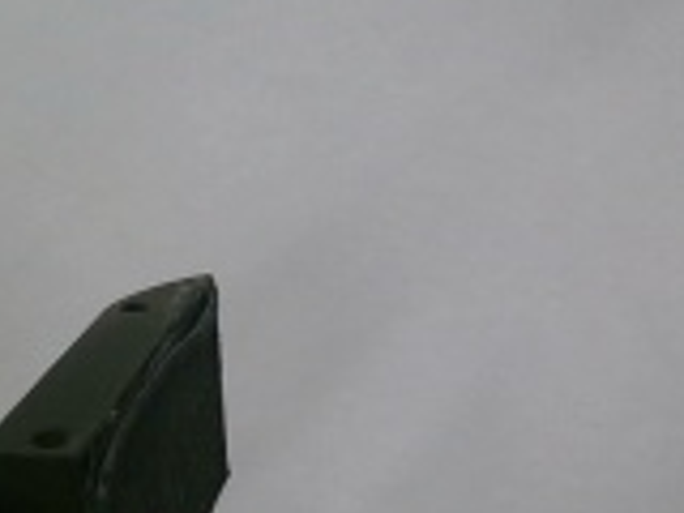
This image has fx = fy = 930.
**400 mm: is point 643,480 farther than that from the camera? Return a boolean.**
false

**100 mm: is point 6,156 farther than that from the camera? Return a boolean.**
true

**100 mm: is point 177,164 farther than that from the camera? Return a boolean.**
true

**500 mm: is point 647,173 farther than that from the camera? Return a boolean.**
false

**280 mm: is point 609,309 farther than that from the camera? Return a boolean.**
false

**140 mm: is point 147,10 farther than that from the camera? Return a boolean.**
true

